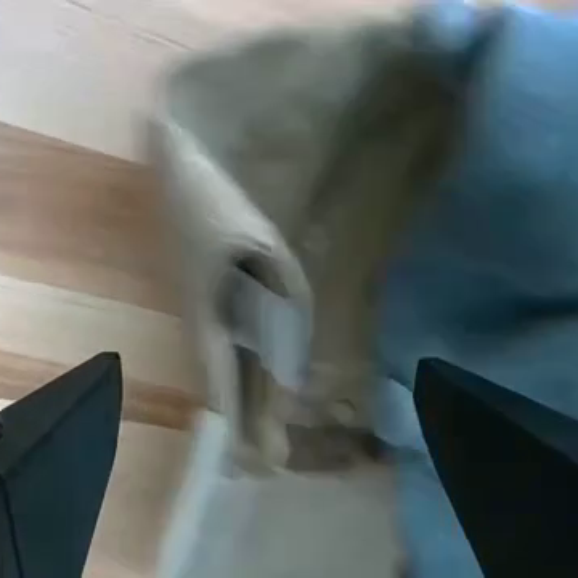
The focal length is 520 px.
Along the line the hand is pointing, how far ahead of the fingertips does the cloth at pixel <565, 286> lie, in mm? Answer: About 17 mm.
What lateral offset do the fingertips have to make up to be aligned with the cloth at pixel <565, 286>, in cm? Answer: About 6.6 cm to the right, I think.
